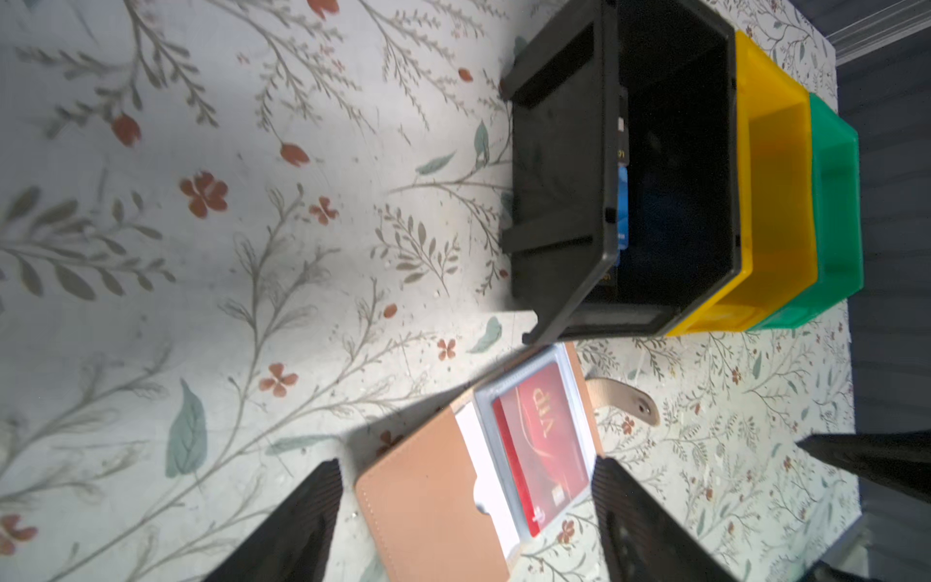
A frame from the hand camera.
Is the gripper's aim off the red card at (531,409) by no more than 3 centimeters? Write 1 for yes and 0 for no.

0

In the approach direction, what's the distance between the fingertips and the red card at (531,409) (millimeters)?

About 84 millimeters.

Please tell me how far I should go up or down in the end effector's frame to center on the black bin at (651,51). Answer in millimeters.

Up: 121 millimeters.

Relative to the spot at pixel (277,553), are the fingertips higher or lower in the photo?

Higher.

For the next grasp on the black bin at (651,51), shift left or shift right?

Right.

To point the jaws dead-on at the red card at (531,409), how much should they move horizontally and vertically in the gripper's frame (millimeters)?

Right: 41 millimeters, down: 61 millimeters.

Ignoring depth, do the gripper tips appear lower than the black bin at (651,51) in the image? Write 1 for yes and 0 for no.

1.

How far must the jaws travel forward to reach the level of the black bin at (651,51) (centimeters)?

About 18.3 centimeters.

